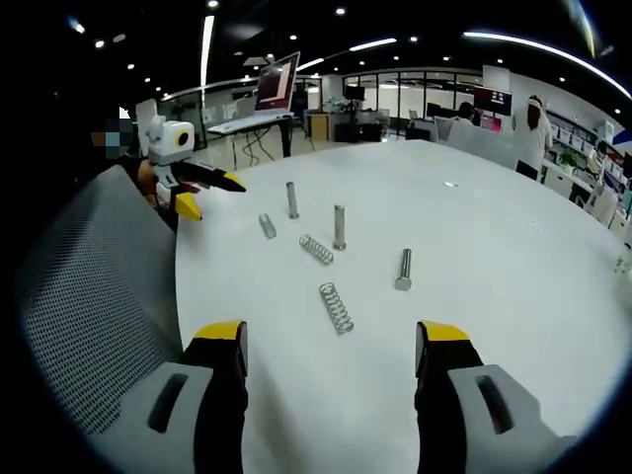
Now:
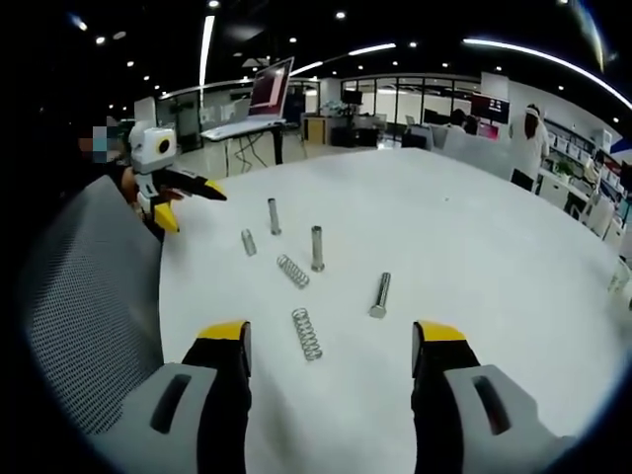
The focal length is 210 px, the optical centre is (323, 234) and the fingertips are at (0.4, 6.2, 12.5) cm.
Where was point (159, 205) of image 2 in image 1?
[181, 195]
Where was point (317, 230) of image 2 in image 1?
[340, 209]
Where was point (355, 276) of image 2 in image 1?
[377, 253]
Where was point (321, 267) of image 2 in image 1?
[343, 245]
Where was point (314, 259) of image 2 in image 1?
[336, 238]
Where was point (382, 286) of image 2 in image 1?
[404, 261]
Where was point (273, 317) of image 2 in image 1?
[297, 295]
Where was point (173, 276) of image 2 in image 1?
[192, 262]
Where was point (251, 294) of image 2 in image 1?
[274, 275]
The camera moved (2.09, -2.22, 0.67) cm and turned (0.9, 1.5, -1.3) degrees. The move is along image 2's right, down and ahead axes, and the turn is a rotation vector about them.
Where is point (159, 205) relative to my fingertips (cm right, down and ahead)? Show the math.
Same point in image 1: (181, 195)
Lens distortion: too large to triangulate
Depth by eye ≈ 21.4 cm
Right of the camera ≈ -21.9 cm
Down from the camera ≈ -3.8 cm
From the fingertips = (right, down, depth) - fingertips = (-21.9, -3.8, 21.4) - (0.4, 6.2, 12.5) = (-22.3, -10.0, 8.9) cm
Would the fingertips close on that exact spot? no
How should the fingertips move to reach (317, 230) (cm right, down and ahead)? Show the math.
Same point in image 1: (340, 209)
Lens distortion: small
Corrected for the turn = (340, 209) rotated by (-0.9, -1.5, 1.3) degrees = (335, 213)
Parallax in x = 335 - 317 = 18 px
Pixels from centre = 335 - 323 = 12 px
Depth = (focal length · move right - pixels from centre · move ahead) / parallax = (210 · 2.09 - 12 · 0.67) / 18 = (438.9 - 8.04) / 18 = 430.86 / 18 = 23.9 cm
Right of the camera = (x - centre x) · depth / focal length = (317 - 323) · 23.9 / 210 = -0.7 cm
Down from the camera = (y - centre y) · depth / focal length = (230 - 234) · 23.9 / 210 = -0.5 cm
From the fingertips = (right, down, depth) - fingertips = (-0.7, -0.5, 23.9) - (0.4, 6.2, 12.5) = (-1.1, -6.7, 11.4) cm
Would the fingertips close on that exact spot? no
